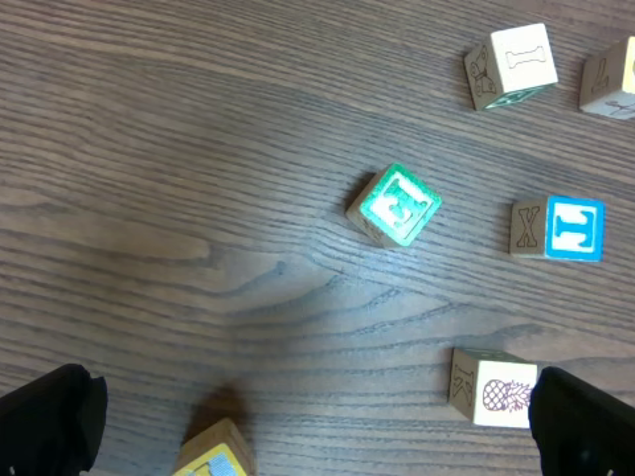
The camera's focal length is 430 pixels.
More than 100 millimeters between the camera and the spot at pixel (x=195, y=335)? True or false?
True
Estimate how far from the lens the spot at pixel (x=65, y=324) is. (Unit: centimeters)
Approx. 20.8 centimeters
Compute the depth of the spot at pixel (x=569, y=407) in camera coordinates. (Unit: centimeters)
Approx. 8.2 centimeters
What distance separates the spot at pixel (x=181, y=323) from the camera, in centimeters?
Approx. 21.6 centimeters
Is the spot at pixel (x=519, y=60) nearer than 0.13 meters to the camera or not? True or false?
False
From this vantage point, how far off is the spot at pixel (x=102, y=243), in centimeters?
Approx. 21.3 centimeters
